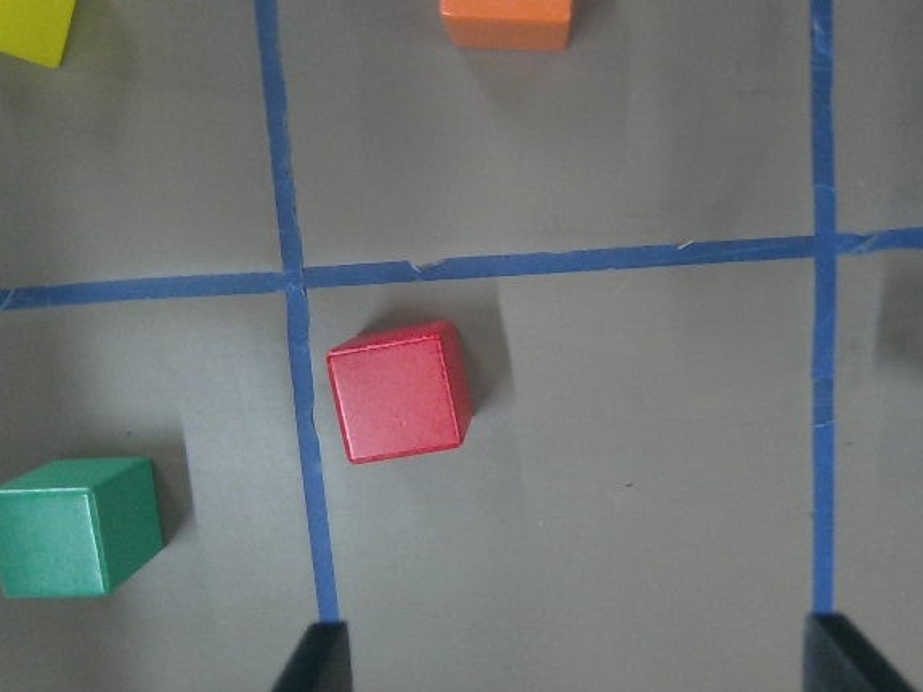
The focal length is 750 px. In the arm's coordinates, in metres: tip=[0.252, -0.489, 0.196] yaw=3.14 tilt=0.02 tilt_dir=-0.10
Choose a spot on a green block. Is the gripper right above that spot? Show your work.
Green block: pixel (81, 521)
Spot straight below the gripper: (553, 439)
Error right in the image ≈ -0.202 m
Error up in the image ≈ -0.021 m
Image right, in the arm's axes = (cos(yaw), sin(yaw)) = (cos(3.14), sin(3.14)) = (-1.000, 0.002)
Image up, in the arm's axes = (-sin(yaw), cos(yaw)) = (-0.002, -1.000)
Move = error right * image right + error up * image up = -0.202 * (-1.000, 0.002) + (-0.021) * (-0.002, -1.000) = (0.202, 0.021) m
New position = tip + move = (0.252, -0.489) + (0.202, 0.021) = (0.454, -0.468) m
Length of the move = sqrt(0.202^2 + 0.021^2) = 0.203 m
Lined up (within 0.02 m)? 0.203 >= 0.02, so no
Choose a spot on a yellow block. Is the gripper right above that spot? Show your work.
Yellow block: pixel (37, 7)
Spot straight below the gripper: (553, 439)
Error right in the image ≈ -0.209 m
Error up in the image ≈ 0.193 m
Image right, in the arm's axes = (cos(yaw), sin(yaw)) = (cos(3.14), sin(3.14)) = (-1.000, 0.002)
Image up, in the arm's axes = (-sin(yaw), cos(yaw)) = (-0.002, -1.000)
Move = error right * image right + error up * image up = -0.209 * (-1.000, 0.002) + 0.193 * (-0.002, -1.000) = (0.209, -0.193) m
New position = tip + move = (0.252, -0.489) + (0.209, -0.193) = (0.461, -0.682) m
Length of the move = sqrt(0.209^2 + (-0.193)^2) = 0.284 m
Lined up (within 0.02 m)? 0.284 >= 0.02, so no
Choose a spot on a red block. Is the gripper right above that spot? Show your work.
Red block: pixel (402, 392)
Spot straight below the gripper: (553, 439)
Error right in the image ≈ -0.062 m
Error up in the image ≈ 0.032 m
Image right, in the arm's axes = (cos(yaw), sin(yaw)) = (cos(3.14), sin(3.14)) = (-1.000, 0.002)
Image up, in the arm's axes = (-sin(yaw), cos(yaw)) = (-0.002, -1.000)
Move = error right * image right + error up * image up = -0.062 * (-1.000, 0.002) + 0.032 * (-0.002, -1.000) = (0.062, -0.032) m
New position = tip + move = (0.252, -0.489) + (0.062, -0.032) = (0.314, -0.521) m
Length of the move = sqrt(0.062^2 + (-0.032)^2) = 0.070 m
Lined up (within 0.02 m)? 0.070 >= 0.02, so no
